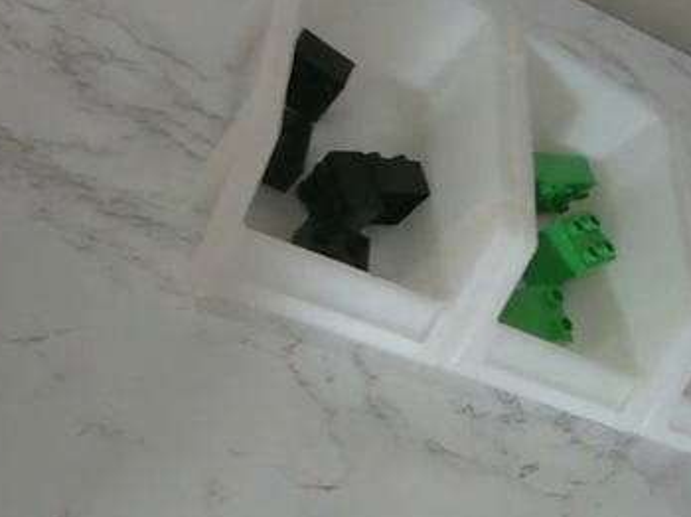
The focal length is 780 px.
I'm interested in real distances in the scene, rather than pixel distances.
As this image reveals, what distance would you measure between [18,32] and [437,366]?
0.234 metres

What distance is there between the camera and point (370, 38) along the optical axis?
1.354 feet

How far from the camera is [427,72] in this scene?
1.405 ft

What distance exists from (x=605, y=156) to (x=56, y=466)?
1.157 ft

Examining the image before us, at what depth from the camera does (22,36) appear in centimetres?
34.6

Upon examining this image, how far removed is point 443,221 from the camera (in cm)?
36.7

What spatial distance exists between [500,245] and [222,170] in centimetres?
12.0

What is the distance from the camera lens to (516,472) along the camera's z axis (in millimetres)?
373

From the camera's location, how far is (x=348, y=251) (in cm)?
35.5

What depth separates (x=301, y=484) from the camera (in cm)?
31.1

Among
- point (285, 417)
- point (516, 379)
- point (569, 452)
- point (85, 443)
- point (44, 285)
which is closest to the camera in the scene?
point (85, 443)

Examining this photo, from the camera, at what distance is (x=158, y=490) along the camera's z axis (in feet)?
0.919

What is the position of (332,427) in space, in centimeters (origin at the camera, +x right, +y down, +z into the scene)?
(-0.6, 7.4, 33.2)

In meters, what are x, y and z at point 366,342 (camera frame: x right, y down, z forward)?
(0.009, 0.036, 0.329)

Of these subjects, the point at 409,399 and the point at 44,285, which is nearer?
the point at 44,285

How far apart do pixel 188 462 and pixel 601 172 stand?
0.309 m

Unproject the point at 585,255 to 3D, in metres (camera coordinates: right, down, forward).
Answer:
(0.126, -0.001, 0.409)

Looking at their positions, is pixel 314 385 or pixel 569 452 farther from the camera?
pixel 569 452

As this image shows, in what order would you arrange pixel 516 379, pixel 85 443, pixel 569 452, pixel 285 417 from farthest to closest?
pixel 569 452 → pixel 516 379 → pixel 285 417 → pixel 85 443

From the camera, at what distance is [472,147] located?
37.0 cm

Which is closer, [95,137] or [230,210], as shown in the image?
[230,210]

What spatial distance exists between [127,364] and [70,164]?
0.296ft

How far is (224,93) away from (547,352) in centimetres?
20.1
